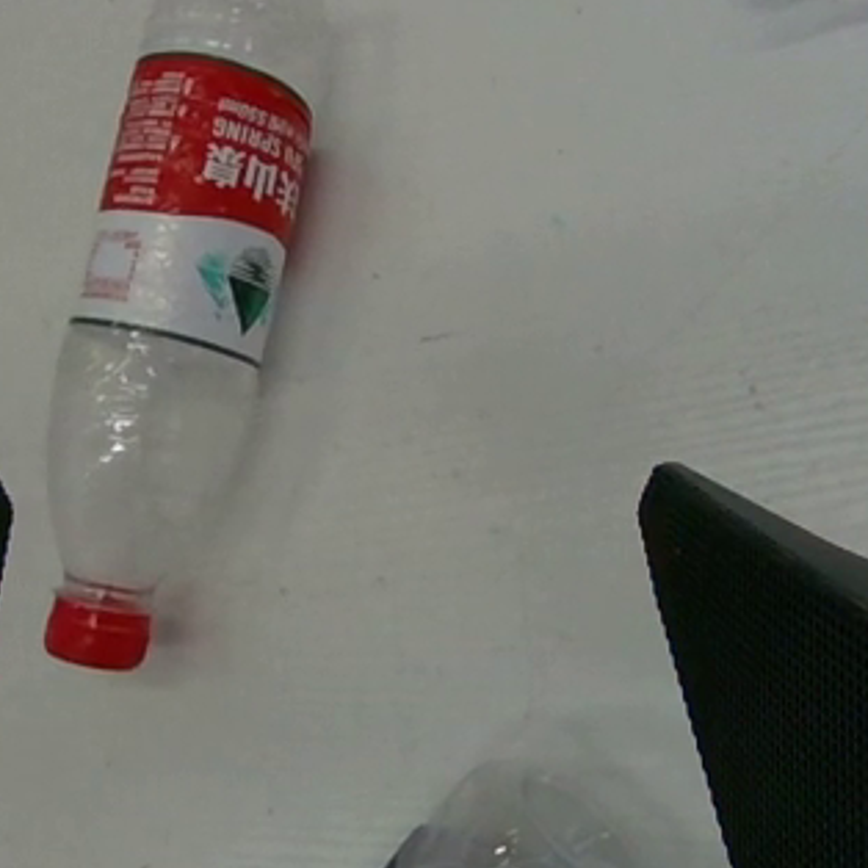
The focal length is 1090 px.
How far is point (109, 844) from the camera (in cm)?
35.4
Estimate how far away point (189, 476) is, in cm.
33.5
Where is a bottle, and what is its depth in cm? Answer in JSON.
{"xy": [181, 297], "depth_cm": 32.1}
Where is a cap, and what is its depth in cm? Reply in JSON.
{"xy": [87, 637], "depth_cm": 32.4}
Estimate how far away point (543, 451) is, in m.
0.318
